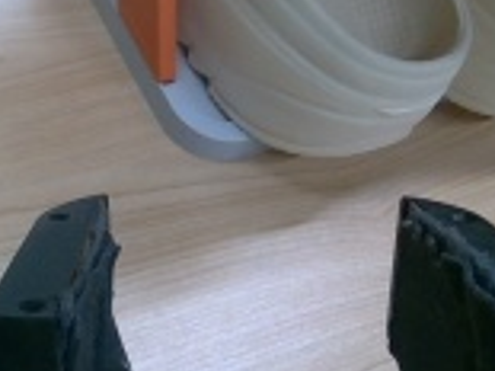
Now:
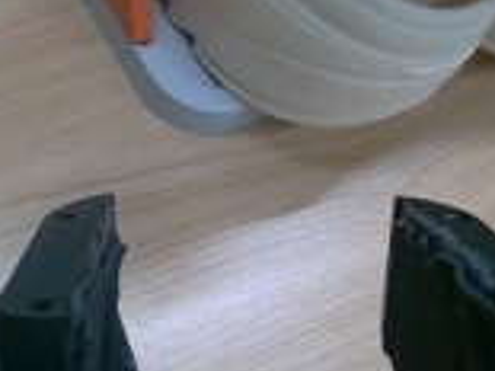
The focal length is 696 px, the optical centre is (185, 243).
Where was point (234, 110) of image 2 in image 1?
[240, 140]
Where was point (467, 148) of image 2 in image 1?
[440, 186]
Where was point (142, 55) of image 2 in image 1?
[165, 92]
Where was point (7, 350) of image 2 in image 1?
on the gripper
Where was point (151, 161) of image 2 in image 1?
[169, 179]
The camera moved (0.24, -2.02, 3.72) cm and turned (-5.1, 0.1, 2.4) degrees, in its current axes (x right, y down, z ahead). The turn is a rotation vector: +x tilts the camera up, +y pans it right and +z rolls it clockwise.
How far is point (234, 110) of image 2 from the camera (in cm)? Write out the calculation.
In image 1: (240, 140)
Lens distortion: small
With the camera's turn undone = (240, 140) rotated by (5.1, -0.1, -2.4) degrees = (234, 73)
Parallax in y = 73 - 110 = -37 px
Pixels from centre = 73 - 243 = -170 px
Depth = (focal length · move down - pixels from centre · move ahead) / parallax = (696 · (-2.02) - (-170) · 3.72) / (-37) = (-1405.92 - (-632.4)) / (-37) = -773.52 / (-37) = 20.9 cm
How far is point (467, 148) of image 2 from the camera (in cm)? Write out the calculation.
In image 1: (440, 186)
Lens distortion: small
With the camera's turn undone = (440, 186) rotated by (5.1, -0.1, -2.4) degrees = (438, 112)
Parallax in y = 112 - 148 = -36 px
Pixels from centre = 112 - 243 = -131 px
Depth = (focal length · move down - pixels from centre · move ahead) / parallax = (696 · (-2.02) - (-131) · 3.72) / (-36) = (-1405.92 - (-487.32)) / (-36) = -918.6 / (-36) = 25.5 cm
